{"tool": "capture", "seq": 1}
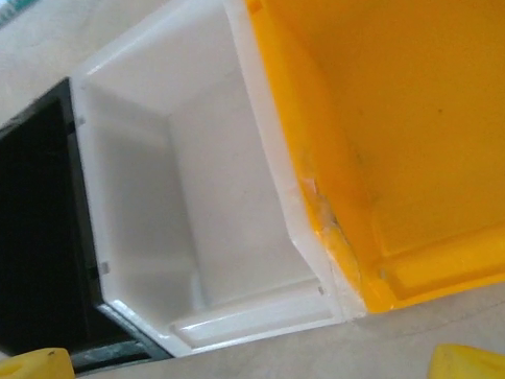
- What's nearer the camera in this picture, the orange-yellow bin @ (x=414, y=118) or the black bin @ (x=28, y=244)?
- That's the orange-yellow bin.
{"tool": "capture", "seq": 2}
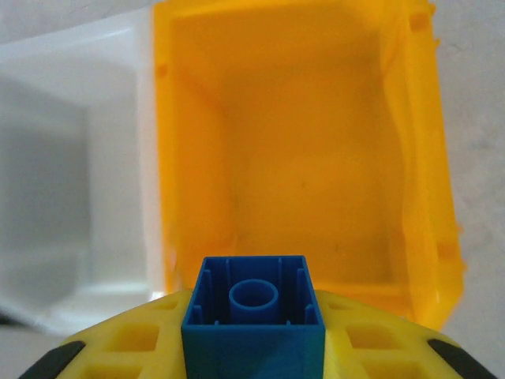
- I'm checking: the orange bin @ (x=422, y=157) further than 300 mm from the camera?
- no
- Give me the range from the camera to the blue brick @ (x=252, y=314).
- I'd estimate 73 mm.
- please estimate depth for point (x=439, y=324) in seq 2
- About 128 mm.
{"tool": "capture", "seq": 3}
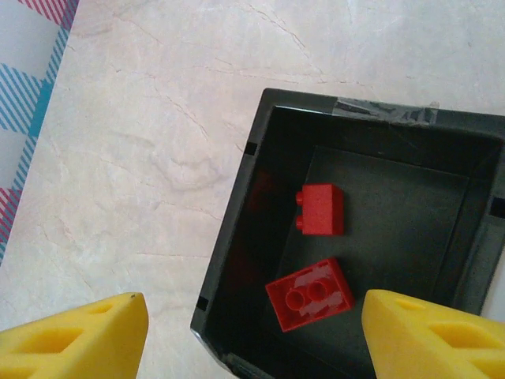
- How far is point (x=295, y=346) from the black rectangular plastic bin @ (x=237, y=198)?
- They're about 123 mm apart.
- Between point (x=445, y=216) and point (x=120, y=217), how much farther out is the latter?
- Looks like 142 mm.
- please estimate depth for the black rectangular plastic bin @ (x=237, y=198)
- 170 mm from the camera.
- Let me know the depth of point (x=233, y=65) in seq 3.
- Its depth is about 281 mm.
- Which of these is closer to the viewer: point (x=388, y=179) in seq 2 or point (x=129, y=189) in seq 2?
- Closer: point (x=388, y=179) in seq 2
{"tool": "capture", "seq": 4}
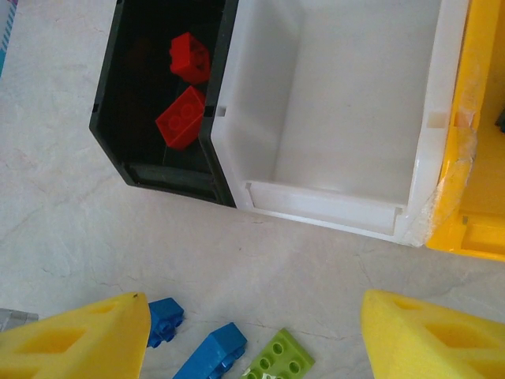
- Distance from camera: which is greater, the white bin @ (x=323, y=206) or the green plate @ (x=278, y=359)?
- Probably the green plate.
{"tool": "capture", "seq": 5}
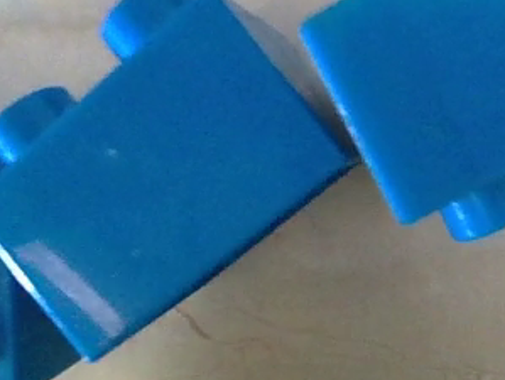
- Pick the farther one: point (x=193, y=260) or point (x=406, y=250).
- My answer is point (x=406, y=250).
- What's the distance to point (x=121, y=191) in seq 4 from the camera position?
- Approximately 333 mm.
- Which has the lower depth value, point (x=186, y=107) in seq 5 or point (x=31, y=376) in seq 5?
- Point (x=186, y=107) in seq 5, it seems.
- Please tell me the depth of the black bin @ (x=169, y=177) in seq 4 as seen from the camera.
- Maybe 250 mm.
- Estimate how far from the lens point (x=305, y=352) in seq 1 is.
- Around 238 mm.
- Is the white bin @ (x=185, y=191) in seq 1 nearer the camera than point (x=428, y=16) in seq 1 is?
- no
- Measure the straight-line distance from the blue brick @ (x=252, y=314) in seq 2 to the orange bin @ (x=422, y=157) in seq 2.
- Looks like 92 mm.
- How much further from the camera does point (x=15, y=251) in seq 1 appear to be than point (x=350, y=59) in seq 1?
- About 39 mm.
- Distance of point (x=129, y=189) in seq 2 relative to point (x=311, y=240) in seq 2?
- It's about 142 mm.
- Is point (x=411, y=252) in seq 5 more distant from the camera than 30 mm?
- yes
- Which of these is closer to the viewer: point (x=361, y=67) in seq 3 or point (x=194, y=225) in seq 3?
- The closer one is point (x=361, y=67) in seq 3.
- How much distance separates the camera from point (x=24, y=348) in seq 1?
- Somewhere near 258 mm.
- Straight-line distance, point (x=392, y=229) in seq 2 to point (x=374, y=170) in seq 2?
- I'd say 37 mm.
